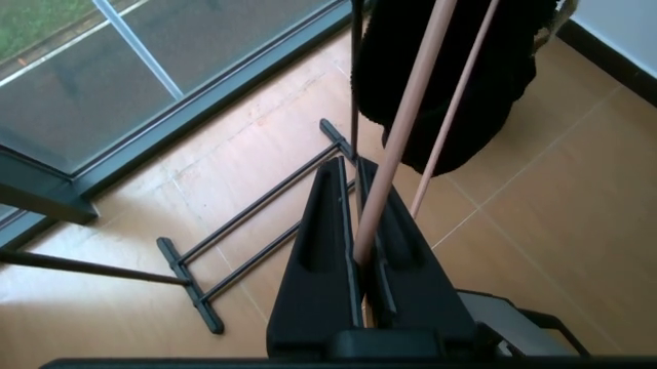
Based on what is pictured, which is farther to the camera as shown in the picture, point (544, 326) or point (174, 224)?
point (174, 224)

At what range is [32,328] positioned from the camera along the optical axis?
113.5 cm

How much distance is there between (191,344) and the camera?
3.560 ft

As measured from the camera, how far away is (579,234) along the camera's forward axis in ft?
3.699

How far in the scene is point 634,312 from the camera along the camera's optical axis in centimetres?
103.7

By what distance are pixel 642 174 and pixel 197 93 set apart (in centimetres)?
167.8

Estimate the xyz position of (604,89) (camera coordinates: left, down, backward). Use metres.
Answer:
(-1.112, -0.374, -1.307)

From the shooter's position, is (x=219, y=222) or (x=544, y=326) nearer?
(x=544, y=326)

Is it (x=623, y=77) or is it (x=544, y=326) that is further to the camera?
(x=623, y=77)

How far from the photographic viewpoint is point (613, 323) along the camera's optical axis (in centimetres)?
103.1

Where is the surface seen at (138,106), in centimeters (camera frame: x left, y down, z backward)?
(67.4, -28.3, -120.5)

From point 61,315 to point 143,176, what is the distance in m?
0.546

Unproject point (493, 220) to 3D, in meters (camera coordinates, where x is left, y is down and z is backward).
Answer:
(-0.593, 0.130, -1.164)

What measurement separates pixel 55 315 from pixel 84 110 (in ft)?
2.346

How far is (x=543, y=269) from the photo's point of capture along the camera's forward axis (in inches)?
43.29

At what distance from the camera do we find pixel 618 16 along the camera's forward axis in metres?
1.209

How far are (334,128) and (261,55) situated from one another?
17.28 inches

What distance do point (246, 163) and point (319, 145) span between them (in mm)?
288

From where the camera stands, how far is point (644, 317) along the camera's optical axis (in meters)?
1.030

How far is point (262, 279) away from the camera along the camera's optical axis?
1.144 meters

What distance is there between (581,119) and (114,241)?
1.822 metres
